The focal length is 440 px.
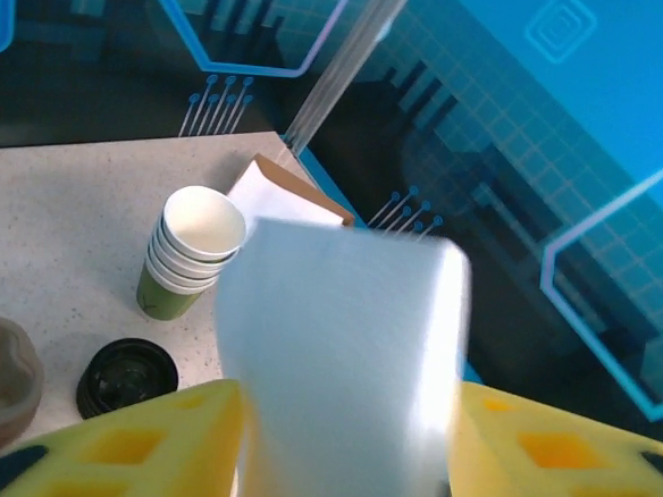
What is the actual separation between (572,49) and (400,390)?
69.7cm

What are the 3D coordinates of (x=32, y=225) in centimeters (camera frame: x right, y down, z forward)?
(-36.8, -2.9, 54.1)

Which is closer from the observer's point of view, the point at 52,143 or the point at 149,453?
the point at 149,453

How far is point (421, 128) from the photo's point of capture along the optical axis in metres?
0.793

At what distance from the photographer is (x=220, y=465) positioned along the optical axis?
0.263 ft

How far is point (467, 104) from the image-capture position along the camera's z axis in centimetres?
72.9

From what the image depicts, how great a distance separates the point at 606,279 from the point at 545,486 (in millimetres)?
712

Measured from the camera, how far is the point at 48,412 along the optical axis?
0.440m

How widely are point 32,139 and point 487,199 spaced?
27.23 inches

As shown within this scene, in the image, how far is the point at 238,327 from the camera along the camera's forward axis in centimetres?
10.3

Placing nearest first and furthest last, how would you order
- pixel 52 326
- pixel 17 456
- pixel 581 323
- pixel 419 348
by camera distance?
pixel 17 456
pixel 419 348
pixel 52 326
pixel 581 323

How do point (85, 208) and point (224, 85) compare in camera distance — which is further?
point (224, 85)

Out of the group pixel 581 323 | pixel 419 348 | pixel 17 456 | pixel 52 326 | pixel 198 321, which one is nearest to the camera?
pixel 17 456

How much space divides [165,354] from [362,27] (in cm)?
65.0

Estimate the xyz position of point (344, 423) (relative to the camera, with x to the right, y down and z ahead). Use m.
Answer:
(0.002, 0.032, 0.082)

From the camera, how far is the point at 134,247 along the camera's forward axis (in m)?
0.597

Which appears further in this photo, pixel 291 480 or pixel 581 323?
pixel 581 323

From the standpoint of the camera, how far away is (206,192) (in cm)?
47.6

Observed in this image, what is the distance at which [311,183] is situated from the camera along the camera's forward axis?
0.894 meters

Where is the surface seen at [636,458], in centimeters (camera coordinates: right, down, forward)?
(4.2, 2.9, 6.0)

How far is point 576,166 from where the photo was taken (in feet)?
2.115

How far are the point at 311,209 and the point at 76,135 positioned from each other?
384 millimetres

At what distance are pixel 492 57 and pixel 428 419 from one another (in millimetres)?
732
